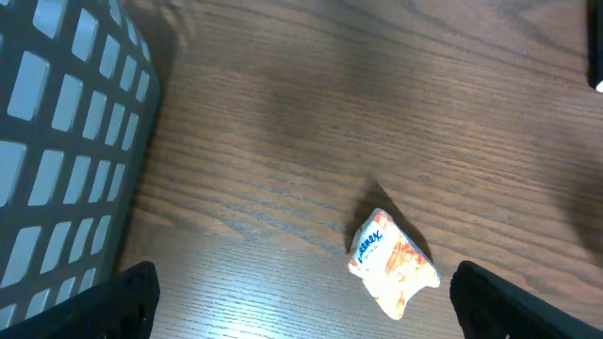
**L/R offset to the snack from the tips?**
6.4cm to the right, approximately.

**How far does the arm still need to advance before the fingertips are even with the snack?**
Roughly 9.2cm ahead of the tips.

